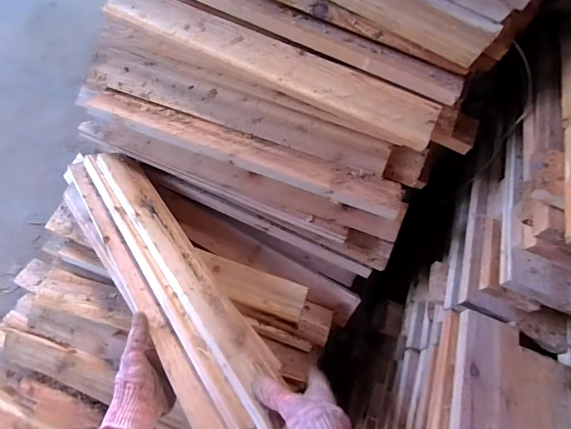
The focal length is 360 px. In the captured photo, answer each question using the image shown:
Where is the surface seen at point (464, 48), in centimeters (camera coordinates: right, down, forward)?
(22.0, -20.9, 47.8)

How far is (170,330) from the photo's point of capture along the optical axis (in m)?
0.491

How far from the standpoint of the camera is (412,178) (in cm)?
59.2

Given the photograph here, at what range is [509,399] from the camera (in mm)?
447

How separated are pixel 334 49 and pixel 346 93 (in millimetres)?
69

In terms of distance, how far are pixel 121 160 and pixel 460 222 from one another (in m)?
0.570

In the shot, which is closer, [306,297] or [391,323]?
[306,297]

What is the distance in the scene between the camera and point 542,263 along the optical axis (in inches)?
18.17

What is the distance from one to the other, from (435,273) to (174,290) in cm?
39.6

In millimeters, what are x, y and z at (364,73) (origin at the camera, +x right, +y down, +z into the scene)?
(105, -195, 510)

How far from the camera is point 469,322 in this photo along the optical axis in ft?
1.618

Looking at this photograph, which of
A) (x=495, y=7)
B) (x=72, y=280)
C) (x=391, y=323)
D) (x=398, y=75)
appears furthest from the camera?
(x=391, y=323)

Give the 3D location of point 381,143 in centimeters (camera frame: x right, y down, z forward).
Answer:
(14.0, -10.9, 56.7)

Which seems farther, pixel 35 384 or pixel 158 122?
pixel 35 384

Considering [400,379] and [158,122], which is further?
[400,379]

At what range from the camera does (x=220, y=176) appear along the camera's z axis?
1.921ft

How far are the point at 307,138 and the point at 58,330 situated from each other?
21.98 inches

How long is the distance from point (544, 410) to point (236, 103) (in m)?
0.539

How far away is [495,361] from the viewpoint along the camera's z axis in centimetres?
46.6

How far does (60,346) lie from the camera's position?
0.624 meters

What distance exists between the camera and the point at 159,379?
1.597 feet

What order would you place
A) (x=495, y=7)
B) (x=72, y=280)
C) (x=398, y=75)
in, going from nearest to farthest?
(x=495, y=7)
(x=398, y=75)
(x=72, y=280)

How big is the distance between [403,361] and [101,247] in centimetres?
54.8
